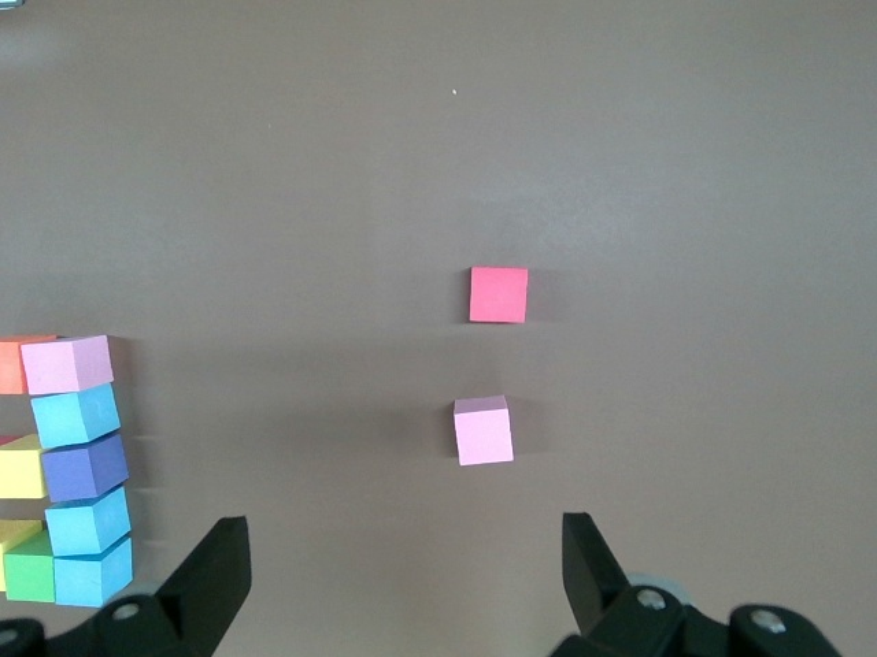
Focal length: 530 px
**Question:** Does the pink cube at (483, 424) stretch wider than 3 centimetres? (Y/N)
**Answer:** Y

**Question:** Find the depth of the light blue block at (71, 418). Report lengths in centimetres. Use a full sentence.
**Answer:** The light blue block at (71, 418) sits 61.8 centimetres from the camera.

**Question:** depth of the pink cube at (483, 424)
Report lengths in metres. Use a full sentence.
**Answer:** From where the picture was taken, the pink cube at (483, 424) is about 0.588 metres away.

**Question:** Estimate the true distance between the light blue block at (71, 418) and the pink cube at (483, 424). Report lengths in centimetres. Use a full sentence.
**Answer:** The vector from the light blue block at (71, 418) to the pink cube at (483, 424) has a length of 48.2 centimetres.

